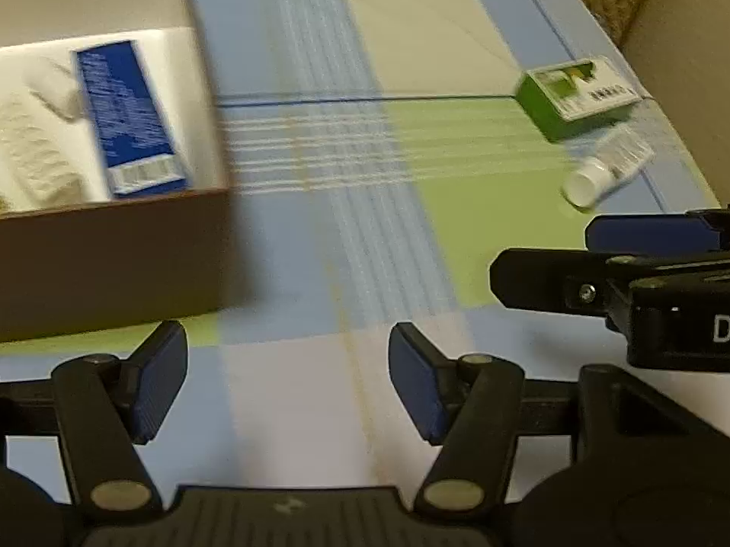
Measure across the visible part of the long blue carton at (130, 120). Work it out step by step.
Actual size ≈ 3.8 cm
Edge pixels: (93, 132), (160, 111)
Apparent size = √((160 - 93)² + (132 - 111)²) = 70 px
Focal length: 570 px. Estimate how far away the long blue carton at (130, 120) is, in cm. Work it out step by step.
Depth = focal length · actual size / apparent size = 570 · 3.8 / 70 = 30.9 cm
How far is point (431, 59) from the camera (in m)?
0.46
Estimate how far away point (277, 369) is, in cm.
29.6
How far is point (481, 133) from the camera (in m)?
0.42
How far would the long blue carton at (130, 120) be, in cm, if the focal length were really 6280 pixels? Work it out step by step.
Depth = focal length · actual size / apparent size = 6280 · 3.8 / 70 = 340.9 cm
